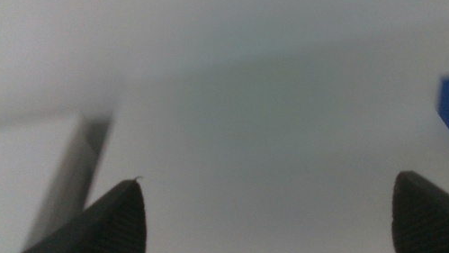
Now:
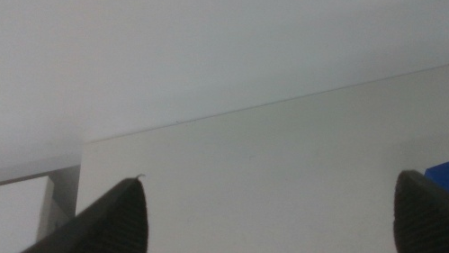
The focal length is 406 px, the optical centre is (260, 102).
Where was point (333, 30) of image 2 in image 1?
out of view
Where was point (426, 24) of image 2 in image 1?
out of view
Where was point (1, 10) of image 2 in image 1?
out of view
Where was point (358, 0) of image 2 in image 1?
out of view
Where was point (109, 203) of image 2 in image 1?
on the gripper
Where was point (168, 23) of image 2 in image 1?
out of view
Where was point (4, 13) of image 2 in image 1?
out of view
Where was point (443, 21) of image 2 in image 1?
out of view
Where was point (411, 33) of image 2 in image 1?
out of view
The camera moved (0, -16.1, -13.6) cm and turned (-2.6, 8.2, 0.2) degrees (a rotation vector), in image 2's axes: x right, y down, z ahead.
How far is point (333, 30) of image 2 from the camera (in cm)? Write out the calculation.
Same point in image 1: out of view, so can't triangulate
Depth by eye ≈ 69.0 cm
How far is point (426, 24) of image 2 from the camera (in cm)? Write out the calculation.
Same point in image 1: out of view, so can't triangulate
Depth by eye ≈ 72.7 cm
